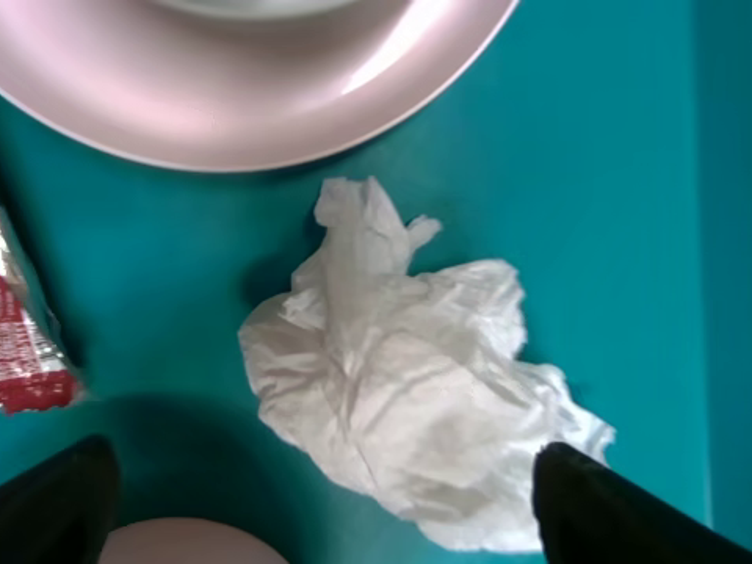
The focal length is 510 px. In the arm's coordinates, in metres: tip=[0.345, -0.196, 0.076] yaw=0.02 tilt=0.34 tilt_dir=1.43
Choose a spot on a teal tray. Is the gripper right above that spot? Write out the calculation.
Teal tray: at (586, 162)
Where the gripper would land: (316, 391)
Gap right in the image: about 0.090 m
Gap up in the image: about 0.066 m
Image right, in the arm's axes = (cos(yaw), sin(yaw)) = (cos(0.02), sin(0.02)) = (1.000, 0.020)
Image up, in the arm's axes = (-sin(yaw), cos(yaw)) = (-0.020, 1.000)
Move = gap right * image right + gap up * image up = 0.090 * (1.000, 0.020) + 0.066 * (-0.020, 1.000) = (0.089, 0.068) m
New position = tip + move = (0.345, -0.196) + (0.089, 0.068) = (0.434, -0.128) m
Distance to move = sqrt(0.089^2 + 0.068^2) = 0.112 m
Lined up (within 0.02 m)? 0.112 >= 0.02, so no
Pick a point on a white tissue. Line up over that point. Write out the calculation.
White tissue: at (395, 389)
Where the gripper would land: (316, 391)
Gap right in the image: about 0.022 m
Gap up in the image: about 0.002 m
Image right, in the arm's axes = (cos(yaw), sin(yaw)) = (cos(0.02), sin(0.02)) = (1.000, 0.020)
Image up, in the arm's axes = (-sin(yaw), cos(yaw)) = (-0.020, 1.000)
Move = gap right * image right + gap up * image up = 0.022 * (1.000, 0.020) + 0.002 * (-0.020, 1.000) = (0.022, 0.002) m
New position = tip + move = (0.345, -0.196) + (0.022, 0.002) = (0.367, -0.194) m
Distance to move = sqrt(0.022^2 + 0.002^2) = 0.022 m
Lined up to begin with (within 0.02 m)? 0.022 >= 0.02, so no
